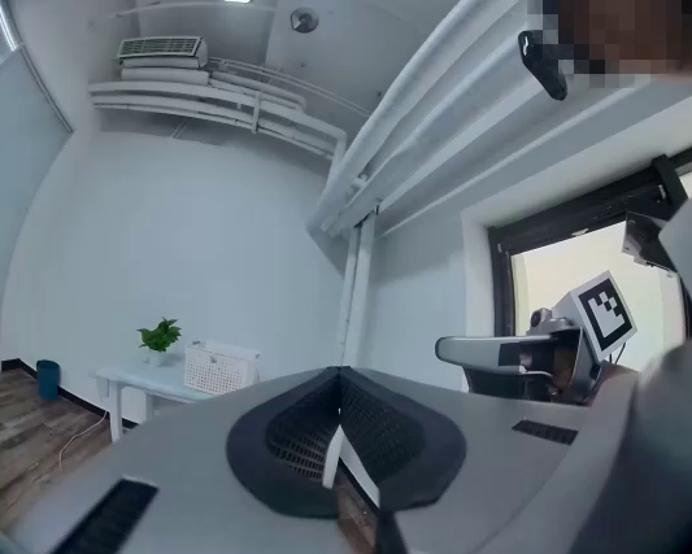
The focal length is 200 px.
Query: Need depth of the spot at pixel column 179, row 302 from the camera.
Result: about 46.7 inches
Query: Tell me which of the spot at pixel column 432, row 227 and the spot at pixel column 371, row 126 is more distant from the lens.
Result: the spot at pixel column 432, row 227
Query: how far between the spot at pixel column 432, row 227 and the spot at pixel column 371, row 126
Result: about 25.4 inches
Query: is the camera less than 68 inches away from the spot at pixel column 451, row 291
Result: yes
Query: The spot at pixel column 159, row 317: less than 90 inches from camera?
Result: yes
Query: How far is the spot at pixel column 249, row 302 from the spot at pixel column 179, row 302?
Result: about 21.4 inches
